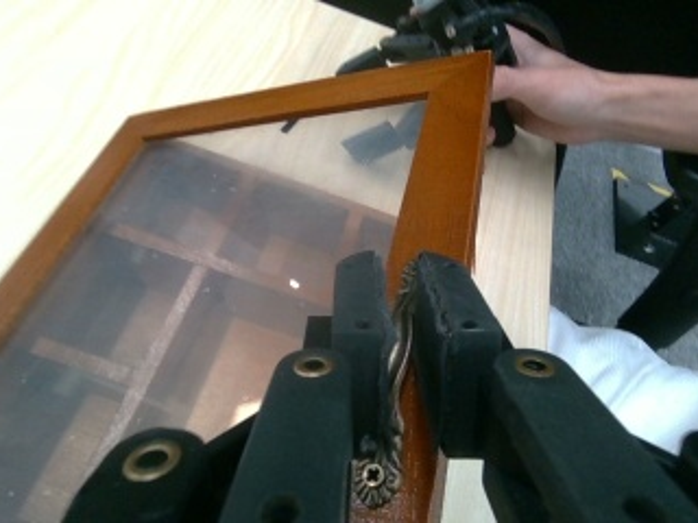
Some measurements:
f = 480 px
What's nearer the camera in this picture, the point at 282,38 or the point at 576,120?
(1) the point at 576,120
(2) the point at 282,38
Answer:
(1)
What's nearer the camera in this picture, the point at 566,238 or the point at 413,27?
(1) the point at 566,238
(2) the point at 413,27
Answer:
(2)
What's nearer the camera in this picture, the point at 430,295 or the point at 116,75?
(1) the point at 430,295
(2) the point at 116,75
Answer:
(1)
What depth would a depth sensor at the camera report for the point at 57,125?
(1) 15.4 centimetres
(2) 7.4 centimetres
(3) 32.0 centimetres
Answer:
(3)
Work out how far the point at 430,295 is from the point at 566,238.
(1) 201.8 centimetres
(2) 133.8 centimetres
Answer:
(2)
